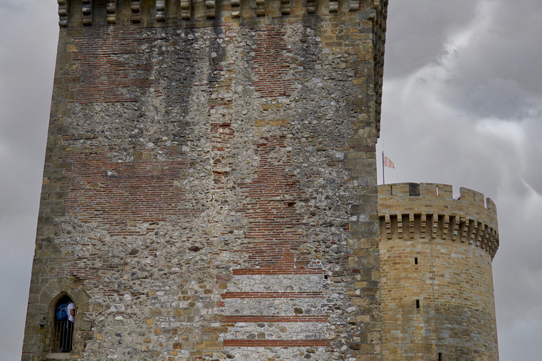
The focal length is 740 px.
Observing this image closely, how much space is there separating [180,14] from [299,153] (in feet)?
14.2

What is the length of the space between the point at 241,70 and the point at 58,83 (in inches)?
160

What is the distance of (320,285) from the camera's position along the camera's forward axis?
14.5 meters

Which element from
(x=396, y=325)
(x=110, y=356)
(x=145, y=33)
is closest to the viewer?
(x=110, y=356)

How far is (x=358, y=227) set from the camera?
14.9 meters

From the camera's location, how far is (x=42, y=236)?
50.5 feet

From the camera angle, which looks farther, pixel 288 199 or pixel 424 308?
pixel 424 308

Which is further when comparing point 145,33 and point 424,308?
point 424,308

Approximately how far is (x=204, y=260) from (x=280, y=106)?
12.3ft

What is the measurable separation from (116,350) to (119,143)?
443 cm

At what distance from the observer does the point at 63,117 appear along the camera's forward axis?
16362 mm

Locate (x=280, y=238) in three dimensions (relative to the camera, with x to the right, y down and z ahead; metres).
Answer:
(0.19, 1.17, 14.94)

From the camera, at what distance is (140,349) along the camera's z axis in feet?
47.2

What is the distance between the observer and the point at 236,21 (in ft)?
55.6

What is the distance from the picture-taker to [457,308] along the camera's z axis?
25650 mm

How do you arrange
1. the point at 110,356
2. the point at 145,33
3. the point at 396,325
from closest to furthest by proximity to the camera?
the point at 110,356 < the point at 145,33 < the point at 396,325

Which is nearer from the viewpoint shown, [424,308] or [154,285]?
[154,285]

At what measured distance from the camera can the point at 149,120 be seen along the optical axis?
16167mm

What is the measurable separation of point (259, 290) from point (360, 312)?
6.65 ft

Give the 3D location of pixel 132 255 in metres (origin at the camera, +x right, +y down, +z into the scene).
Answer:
(-2.82, 1.53, 15.13)

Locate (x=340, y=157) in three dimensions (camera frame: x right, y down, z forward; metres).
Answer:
(1.44, -0.48, 15.52)

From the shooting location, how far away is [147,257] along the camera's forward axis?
15086 mm

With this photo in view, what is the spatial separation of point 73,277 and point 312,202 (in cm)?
508
